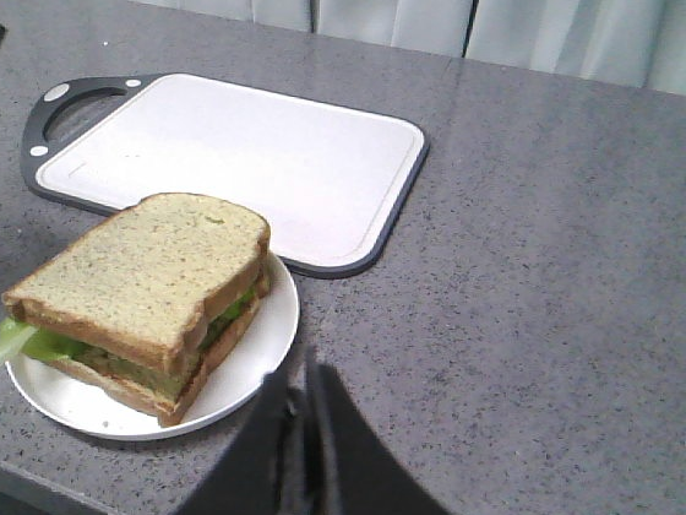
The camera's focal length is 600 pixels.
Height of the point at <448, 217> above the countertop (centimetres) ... 0
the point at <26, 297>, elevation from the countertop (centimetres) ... 7
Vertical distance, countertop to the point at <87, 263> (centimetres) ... 6
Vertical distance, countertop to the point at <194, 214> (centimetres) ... 6
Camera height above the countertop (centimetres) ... 31
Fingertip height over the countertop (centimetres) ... 21
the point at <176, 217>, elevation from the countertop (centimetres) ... 6
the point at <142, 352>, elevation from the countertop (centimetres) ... 7
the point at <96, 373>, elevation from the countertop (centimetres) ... 2
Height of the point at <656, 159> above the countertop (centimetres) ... 0
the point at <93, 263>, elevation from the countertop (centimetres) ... 6
